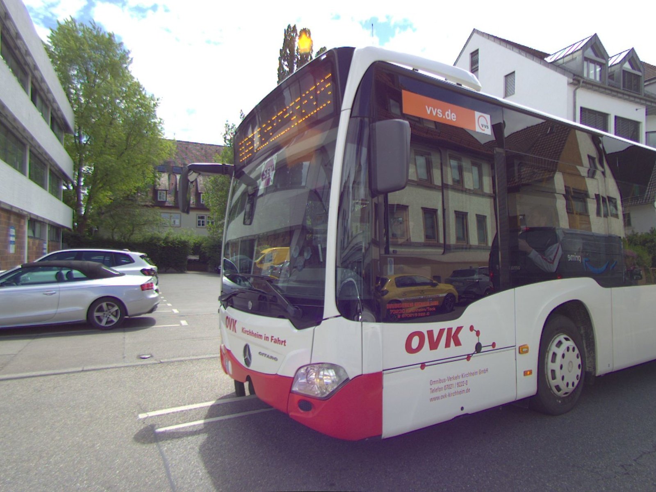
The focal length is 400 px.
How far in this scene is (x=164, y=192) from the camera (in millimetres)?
57232

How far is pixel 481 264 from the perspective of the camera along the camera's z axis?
12.0 feet

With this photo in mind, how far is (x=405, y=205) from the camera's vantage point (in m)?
2.95

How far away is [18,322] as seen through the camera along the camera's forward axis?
748 cm

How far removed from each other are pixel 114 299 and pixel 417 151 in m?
7.40

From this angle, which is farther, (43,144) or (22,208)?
(43,144)

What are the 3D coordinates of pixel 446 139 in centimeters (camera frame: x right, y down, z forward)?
(83, -72, 285)

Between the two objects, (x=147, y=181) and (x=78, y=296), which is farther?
(x=147, y=181)

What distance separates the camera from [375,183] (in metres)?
3.39

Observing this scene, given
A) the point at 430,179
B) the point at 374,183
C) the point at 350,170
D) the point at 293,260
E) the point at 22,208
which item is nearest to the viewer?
the point at 430,179

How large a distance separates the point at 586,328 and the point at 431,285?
222cm

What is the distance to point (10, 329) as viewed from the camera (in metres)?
7.90

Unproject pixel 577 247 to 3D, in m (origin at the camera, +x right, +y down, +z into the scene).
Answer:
(2.53, 0.01, 4.17)

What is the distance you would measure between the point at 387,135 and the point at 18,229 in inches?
921

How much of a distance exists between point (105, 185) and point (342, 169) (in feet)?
140

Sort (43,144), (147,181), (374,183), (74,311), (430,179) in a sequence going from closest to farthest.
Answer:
(430,179) < (374,183) < (74,311) < (43,144) < (147,181)

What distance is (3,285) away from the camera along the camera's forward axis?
24.5 feet

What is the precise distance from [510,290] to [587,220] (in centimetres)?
511

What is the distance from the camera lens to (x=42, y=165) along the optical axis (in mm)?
25442

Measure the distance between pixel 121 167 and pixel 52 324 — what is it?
3404 cm

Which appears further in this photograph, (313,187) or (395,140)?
(313,187)

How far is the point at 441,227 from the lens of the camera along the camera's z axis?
3.74 metres

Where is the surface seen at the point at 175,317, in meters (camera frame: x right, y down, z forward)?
(-3.62, 1.62, 9.49)
